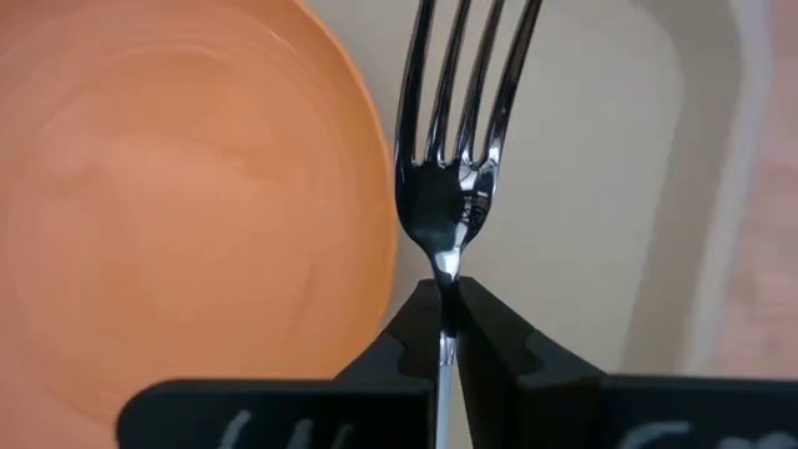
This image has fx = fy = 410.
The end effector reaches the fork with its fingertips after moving 0 cm to the right, 3 cm up and 1 cm forward.
